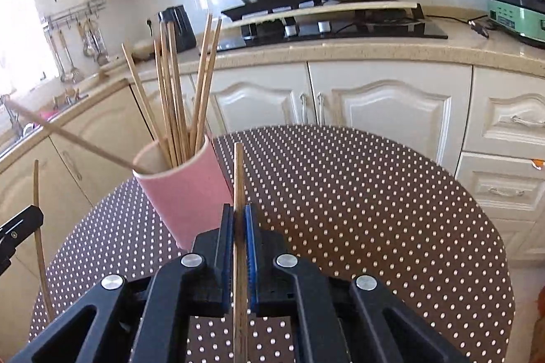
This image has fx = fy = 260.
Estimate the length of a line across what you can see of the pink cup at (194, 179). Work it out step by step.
Real size ≈ 7.7 cm
Endpoints: (153, 206), (219, 164)
Size in the image = √((219 − 153)² + (206 − 164)²) = 78 px
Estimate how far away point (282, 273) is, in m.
0.075
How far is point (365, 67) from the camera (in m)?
0.510
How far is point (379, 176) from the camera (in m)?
0.281
